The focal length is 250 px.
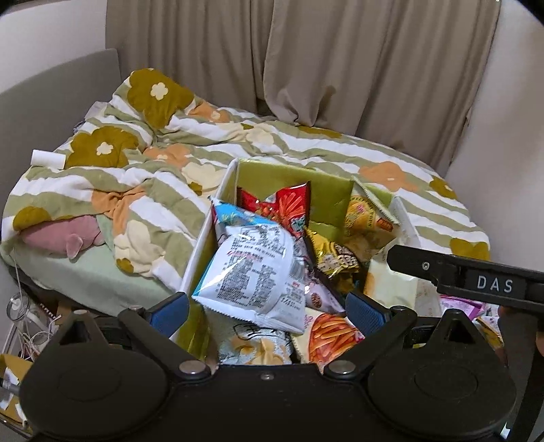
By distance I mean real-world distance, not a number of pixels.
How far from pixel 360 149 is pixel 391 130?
427mm

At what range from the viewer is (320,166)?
944 mm

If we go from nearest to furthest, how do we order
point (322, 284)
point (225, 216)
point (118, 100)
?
point (225, 216), point (322, 284), point (118, 100)

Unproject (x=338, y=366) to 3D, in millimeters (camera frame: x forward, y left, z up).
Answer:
(60, -19, -35)

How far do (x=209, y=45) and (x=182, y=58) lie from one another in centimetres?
17.2

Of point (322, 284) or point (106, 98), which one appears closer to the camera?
point (322, 284)

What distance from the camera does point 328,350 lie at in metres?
0.21

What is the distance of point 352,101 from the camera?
1.16 metres

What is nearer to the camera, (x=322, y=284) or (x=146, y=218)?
(x=322, y=284)

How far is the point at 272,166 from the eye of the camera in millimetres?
331

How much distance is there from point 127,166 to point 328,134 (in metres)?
0.91

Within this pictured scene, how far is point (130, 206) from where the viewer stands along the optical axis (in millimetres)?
609

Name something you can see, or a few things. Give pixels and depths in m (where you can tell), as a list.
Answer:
- pink plush [65,235]: 0.514 m
- white-and-blue bag [255,269]: 0.193 m
- box [207,238]: 0.238 m
- white roll [48,158]

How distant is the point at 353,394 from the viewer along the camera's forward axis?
0.05 meters

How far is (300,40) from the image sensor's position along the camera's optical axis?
0.94 meters

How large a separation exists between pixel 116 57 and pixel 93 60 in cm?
21.9

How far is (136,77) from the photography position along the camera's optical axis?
31.65 inches

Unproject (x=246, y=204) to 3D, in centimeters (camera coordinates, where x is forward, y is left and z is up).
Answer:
(28.9, 2.3, 3.7)
